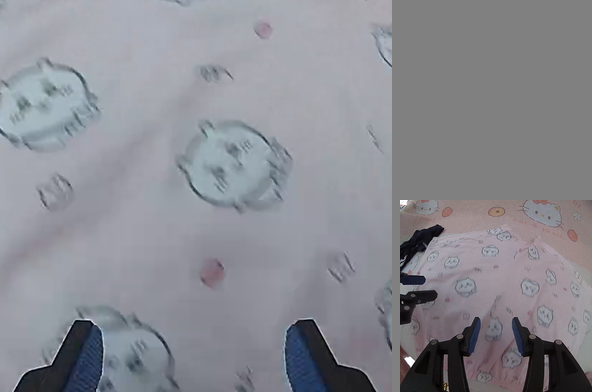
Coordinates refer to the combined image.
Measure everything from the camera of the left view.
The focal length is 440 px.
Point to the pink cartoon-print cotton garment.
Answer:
(201,86)

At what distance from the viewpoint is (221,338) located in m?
0.17

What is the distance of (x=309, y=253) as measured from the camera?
0.611ft

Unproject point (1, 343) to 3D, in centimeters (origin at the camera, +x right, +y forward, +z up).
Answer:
(-7.6, 15.3, -5.7)

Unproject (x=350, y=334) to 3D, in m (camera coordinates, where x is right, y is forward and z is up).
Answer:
(0.068, 0.178, -0.060)

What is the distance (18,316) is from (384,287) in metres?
0.16

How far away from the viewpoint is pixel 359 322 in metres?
0.18

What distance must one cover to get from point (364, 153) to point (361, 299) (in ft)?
0.23

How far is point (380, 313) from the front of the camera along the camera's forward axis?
0.601 ft

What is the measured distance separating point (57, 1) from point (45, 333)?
166 millimetres

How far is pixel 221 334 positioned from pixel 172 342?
0.066 feet

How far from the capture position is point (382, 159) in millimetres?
209

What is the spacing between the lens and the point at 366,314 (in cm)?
18.2

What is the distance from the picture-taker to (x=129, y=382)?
15.7 cm

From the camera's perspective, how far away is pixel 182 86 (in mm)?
204
